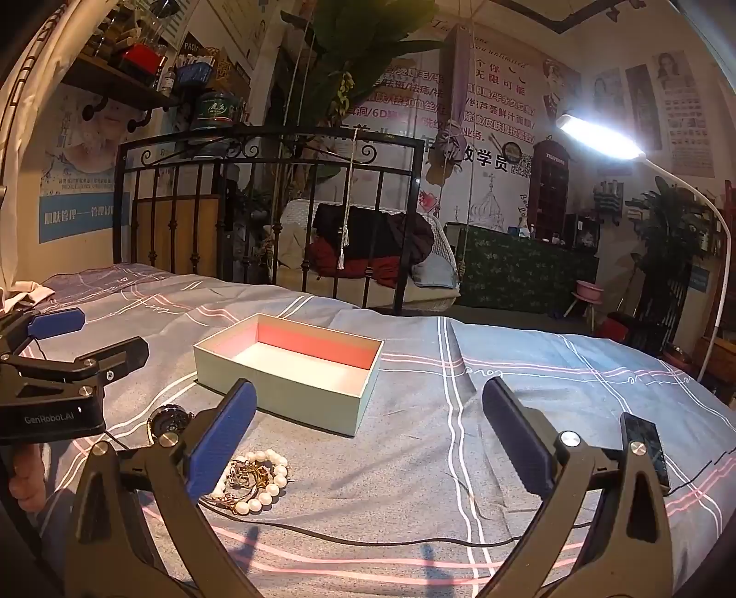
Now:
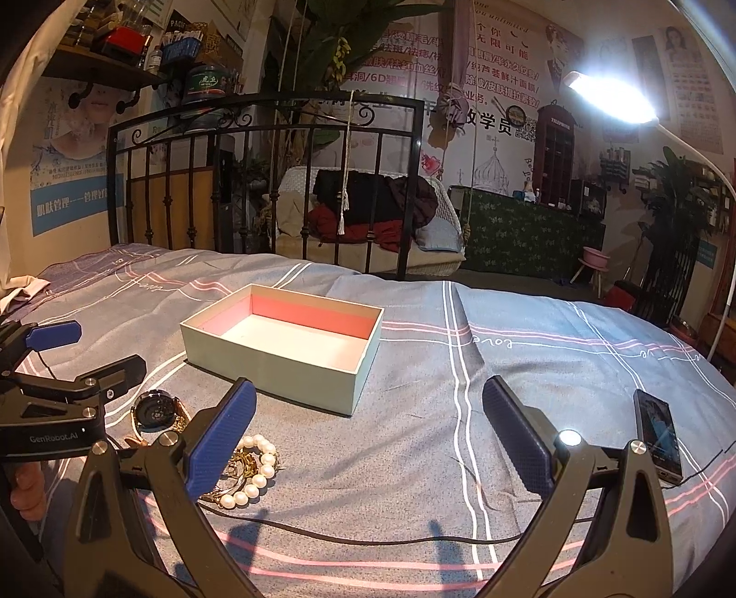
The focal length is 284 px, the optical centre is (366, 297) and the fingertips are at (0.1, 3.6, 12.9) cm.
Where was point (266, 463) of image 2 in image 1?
[278, 474]
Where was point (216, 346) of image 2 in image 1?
[226, 368]
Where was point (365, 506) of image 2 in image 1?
[369, 512]
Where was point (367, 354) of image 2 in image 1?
[369, 381]
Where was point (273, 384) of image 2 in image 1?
[282, 406]
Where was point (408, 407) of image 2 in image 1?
[406, 430]
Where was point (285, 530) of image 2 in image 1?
[298, 532]
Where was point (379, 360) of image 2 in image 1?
[379, 388]
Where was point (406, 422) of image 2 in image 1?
[405, 442]
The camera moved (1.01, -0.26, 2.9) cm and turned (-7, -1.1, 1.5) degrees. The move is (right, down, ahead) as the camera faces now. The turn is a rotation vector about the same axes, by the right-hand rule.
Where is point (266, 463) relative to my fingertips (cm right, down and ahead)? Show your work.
Same point in image 1: (278, 474)
Lens distortion: too large to triangulate
Estimated depth ~ 16.3 cm
Right of the camera ~ -7.0 cm
Down from the camera ~ 11.5 cm
From the fingertips = (right, down, depth) - fingertips = (-7.0, 11.5, 16.3) - (0.1, 3.6, 12.9) = (-7.1, 7.9, 3.4) cm
Would the fingertips close on that exact spot? no
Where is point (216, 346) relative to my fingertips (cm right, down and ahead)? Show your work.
Same point in image 1: (226, 368)
Lens distortion: too large to triangulate
Estimated depth ~ 25.0 cm
Right of the camera ~ -14.9 cm
Down from the camera ~ 4.8 cm
From the fingertips = (right, down, depth) - fingertips = (-14.9, 4.8, 25.0) - (0.1, 3.6, 12.9) = (-15.0, 1.2, 12.1) cm
Would the fingertips close on that exact spot? no
